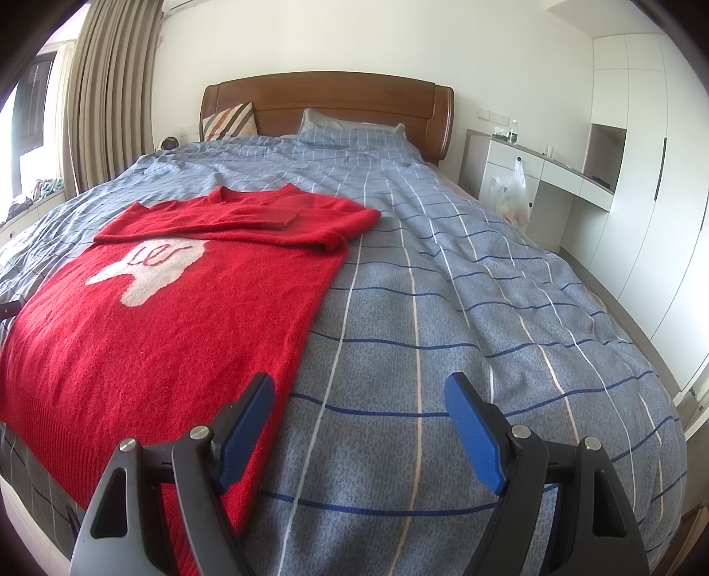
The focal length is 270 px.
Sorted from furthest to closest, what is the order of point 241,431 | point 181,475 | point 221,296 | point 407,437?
point 221,296
point 407,437
point 241,431
point 181,475

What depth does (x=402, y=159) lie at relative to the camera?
1.003m

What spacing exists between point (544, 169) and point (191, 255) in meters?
1.825

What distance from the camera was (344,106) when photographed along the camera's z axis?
4.612ft

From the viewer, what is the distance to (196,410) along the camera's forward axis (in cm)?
10.5

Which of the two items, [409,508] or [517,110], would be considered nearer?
[409,508]

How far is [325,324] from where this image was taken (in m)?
0.175

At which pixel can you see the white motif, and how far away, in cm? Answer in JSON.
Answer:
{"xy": [151, 270], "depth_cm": 18.7}

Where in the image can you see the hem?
[66,447]

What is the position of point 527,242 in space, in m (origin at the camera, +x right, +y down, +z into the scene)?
(0.237, -0.088, 0.323)

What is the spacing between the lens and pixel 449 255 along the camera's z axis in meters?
0.276

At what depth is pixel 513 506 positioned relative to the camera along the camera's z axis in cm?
4.2

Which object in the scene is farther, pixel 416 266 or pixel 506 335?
pixel 416 266

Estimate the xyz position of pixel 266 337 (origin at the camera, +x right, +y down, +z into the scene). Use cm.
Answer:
(-5.1, 1.8, 14.7)

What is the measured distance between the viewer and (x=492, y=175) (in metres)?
1.317

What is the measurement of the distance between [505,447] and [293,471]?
0.084m

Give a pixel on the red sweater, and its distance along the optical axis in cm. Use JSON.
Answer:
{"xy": [177, 345], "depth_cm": 13.2}

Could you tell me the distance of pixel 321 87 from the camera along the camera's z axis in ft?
4.406

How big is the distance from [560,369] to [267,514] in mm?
184

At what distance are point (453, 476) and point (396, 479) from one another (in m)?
0.026

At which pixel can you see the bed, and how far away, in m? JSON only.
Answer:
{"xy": [487, 301], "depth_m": 0.207}
